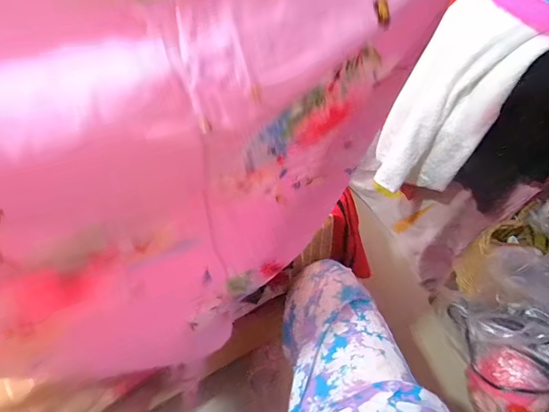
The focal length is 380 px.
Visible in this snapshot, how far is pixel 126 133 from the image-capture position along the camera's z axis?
0.19 m

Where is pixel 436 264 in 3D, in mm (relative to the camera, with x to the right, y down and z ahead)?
(479, 172, 1092)

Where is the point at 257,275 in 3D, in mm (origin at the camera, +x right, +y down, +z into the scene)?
(-20, 91, 506)

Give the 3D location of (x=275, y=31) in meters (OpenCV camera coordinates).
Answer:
(0.001, -0.098, 0.213)

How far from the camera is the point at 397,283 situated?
1.37 metres

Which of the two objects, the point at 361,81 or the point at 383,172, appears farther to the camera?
the point at 383,172

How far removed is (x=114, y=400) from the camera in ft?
2.07

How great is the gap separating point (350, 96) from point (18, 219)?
24.4 cm

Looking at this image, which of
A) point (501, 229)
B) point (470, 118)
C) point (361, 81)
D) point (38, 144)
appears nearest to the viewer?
point (38, 144)

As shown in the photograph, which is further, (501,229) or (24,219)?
(501,229)

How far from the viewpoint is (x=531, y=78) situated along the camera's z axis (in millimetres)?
582

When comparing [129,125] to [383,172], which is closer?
[129,125]

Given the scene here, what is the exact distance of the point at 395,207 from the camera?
4.031 ft

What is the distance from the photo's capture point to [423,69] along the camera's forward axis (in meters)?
0.73

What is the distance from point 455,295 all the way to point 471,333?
0.10 metres

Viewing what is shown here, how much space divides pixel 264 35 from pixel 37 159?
127 mm

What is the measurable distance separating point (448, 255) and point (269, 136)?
91.0cm

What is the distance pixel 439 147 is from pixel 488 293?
1.008 ft

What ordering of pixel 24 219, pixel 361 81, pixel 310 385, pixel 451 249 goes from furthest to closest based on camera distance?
pixel 451 249 → pixel 310 385 → pixel 361 81 → pixel 24 219

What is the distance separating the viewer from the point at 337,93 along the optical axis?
305 millimetres

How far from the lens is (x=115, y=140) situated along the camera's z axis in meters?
0.19

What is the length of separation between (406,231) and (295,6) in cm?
113.5

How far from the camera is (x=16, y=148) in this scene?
0.17 m
